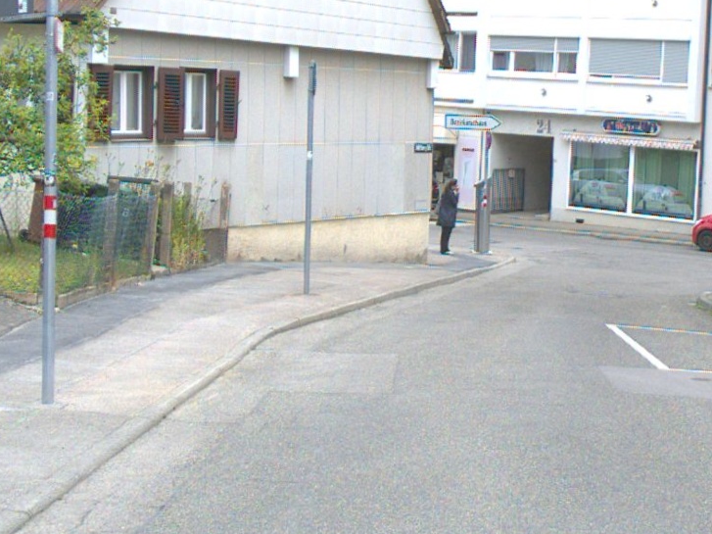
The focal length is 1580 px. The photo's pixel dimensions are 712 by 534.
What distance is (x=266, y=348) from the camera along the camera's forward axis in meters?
15.8

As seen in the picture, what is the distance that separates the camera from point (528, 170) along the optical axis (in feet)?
178

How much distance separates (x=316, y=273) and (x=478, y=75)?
93.6ft

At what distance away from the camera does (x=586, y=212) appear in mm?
50147

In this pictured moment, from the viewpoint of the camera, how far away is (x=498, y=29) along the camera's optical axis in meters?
51.7

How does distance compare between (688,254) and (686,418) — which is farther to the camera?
(688,254)

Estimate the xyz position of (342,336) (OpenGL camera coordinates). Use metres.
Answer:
(-0.15, -0.72, -17.33)

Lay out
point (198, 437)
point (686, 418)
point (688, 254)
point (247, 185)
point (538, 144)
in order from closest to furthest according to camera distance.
point (198, 437)
point (686, 418)
point (247, 185)
point (688, 254)
point (538, 144)

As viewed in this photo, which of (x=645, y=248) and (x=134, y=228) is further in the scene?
(x=645, y=248)

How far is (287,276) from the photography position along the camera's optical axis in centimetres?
2420

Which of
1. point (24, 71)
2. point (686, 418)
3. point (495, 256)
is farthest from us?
point (495, 256)

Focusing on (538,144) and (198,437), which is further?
(538,144)

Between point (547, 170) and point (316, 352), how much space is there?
4035cm

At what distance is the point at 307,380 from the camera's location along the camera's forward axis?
13.3 meters

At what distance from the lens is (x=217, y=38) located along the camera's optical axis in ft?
80.6

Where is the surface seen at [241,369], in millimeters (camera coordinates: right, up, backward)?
(-1005, -858, -13986)

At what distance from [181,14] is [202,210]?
116 inches

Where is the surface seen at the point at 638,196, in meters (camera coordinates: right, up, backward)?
(8.79, 2.08, -49.00)

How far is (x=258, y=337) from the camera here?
637 inches

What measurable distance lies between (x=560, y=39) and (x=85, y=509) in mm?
43727

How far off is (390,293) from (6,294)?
766cm

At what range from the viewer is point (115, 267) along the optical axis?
61.5 feet

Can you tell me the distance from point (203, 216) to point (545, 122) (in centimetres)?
2792
